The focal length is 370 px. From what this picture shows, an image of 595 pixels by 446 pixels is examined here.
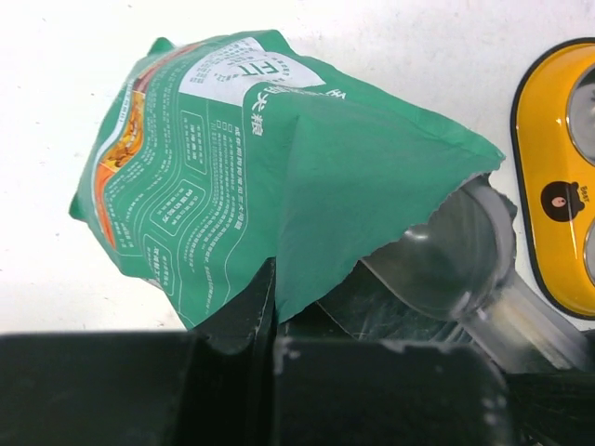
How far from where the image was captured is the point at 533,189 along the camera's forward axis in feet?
1.545

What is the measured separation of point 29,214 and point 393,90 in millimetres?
463

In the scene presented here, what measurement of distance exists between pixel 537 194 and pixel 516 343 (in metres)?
0.418

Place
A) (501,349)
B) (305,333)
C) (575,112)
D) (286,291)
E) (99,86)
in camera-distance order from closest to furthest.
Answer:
(305,333), (286,291), (501,349), (99,86), (575,112)

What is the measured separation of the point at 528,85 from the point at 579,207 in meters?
0.168

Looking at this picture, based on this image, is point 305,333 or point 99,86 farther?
point 99,86

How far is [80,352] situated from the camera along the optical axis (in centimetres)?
3.2

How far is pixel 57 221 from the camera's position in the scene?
427 millimetres

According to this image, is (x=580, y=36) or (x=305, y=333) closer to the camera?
(x=305, y=333)

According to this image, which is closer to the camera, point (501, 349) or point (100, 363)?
point (100, 363)

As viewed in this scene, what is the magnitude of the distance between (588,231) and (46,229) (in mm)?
656

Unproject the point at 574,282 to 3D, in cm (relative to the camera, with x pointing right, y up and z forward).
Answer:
(35.7, -7.1, 46.3)

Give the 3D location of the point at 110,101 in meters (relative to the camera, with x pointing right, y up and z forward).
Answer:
(-0.216, 0.146, 0.422)

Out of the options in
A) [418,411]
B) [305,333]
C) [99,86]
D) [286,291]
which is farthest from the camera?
[99,86]

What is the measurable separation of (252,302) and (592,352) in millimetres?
117

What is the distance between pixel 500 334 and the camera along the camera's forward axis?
133 mm

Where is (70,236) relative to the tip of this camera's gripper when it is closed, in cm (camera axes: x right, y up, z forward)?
(-26.2, 0.6, 28.0)

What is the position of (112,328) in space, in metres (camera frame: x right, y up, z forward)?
(-0.223, -0.124, 0.444)

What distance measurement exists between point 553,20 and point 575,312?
15.44 inches

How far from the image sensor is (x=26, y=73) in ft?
1.346

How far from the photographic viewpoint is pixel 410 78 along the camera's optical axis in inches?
17.98

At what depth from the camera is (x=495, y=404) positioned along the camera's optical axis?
0.030m

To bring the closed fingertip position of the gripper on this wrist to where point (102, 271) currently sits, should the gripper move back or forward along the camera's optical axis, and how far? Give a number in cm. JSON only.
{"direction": "forward", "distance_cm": 28.8}

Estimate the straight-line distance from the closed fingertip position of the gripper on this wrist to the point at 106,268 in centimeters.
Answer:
36.6

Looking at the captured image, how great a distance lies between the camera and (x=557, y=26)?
0.470m

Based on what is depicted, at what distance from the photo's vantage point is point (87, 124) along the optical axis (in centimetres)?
42.2

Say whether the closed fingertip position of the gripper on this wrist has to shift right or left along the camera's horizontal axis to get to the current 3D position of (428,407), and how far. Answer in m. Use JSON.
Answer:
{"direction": "right", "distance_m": 0.016}
